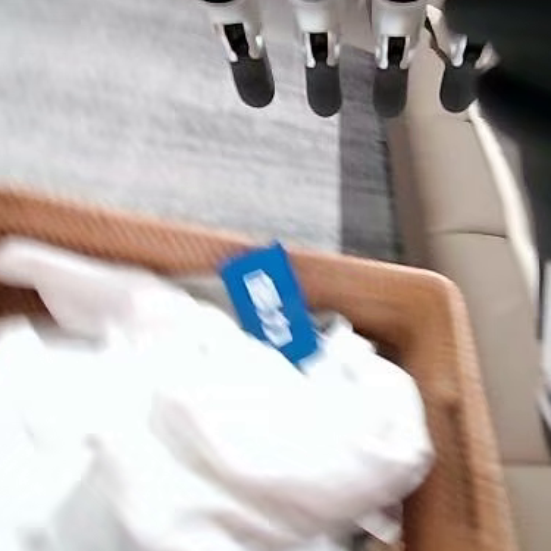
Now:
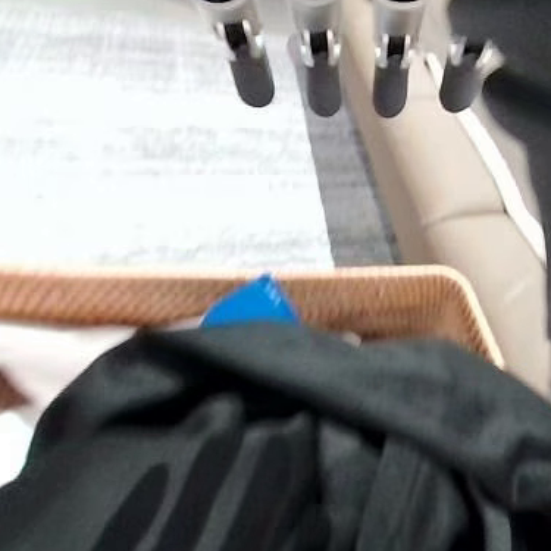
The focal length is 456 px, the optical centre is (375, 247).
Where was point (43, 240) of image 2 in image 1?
[81, 189]
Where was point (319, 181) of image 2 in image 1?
[341, 183]
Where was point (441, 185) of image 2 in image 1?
[451, 202]
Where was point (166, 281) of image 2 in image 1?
[189, 237]
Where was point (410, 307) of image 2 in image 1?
[401, 304]
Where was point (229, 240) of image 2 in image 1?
[249, 221]
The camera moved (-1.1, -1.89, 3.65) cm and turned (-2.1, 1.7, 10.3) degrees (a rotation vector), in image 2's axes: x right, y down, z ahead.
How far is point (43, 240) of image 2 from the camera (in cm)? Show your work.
Match in image 1: (81, 189)
Lens distortion: small
With the camera's turn undone = (81, 189) rotated by (2.1, -1.7, -10.3) degrees = (53, 227)
Disparity in y = 227 - 240 = -13 px
Pixels from centre = 227 - 247 = -20 px
Depth = (focal length * move down - pixels from centre * move ahead) / disparity = (456 * (-1.89) - (-20) * 3.65) / (-13) = (-861.84 - (-73)) / (-13) = -788.84 / (-13) = 60.7 cm
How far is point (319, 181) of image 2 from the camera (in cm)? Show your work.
Match in image 1: (341, 183)
Lens distortion: small
With the camera's turn undone = (341, 183) rotated by (2.1, -1.7, -10.3) degrees = (315, 174)
Disparity in y = 174 - 181 = -7 px, too small to triangulate
Estimated depth ~ 82.3 cm
